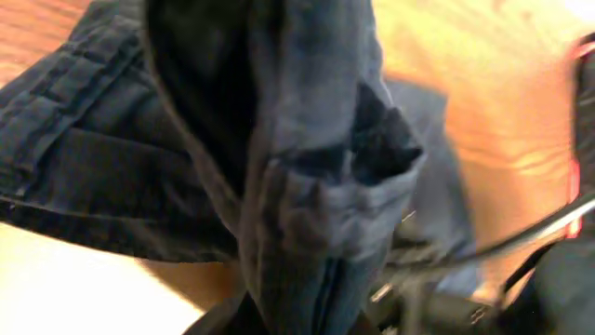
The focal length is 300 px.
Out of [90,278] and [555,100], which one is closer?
[90,278]

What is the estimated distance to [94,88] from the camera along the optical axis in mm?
191

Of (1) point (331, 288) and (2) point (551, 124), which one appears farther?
(2) point (551, 124)

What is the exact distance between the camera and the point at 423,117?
1.219 feet

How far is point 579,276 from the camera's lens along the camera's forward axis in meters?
0.129

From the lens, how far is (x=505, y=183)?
0.461 m

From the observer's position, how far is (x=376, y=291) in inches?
7.80

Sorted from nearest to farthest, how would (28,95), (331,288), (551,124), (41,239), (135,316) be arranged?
(331,288), (28,95), (41,239), (135,316), (551,124)

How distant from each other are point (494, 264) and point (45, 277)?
0.502m

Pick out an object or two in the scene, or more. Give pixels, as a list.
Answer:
- cloth (307, 187)

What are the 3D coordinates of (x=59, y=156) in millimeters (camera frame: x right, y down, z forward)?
(-144, -7, 179)

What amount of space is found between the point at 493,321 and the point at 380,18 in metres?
0.318

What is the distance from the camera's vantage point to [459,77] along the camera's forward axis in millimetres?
416

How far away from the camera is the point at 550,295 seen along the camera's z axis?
0.129m

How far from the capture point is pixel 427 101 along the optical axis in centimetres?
37.7

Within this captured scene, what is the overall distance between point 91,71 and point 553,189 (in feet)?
2.259

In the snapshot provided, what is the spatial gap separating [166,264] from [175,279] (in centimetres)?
1.4

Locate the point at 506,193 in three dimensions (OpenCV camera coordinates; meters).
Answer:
(0.319, 0.039, 0.461)
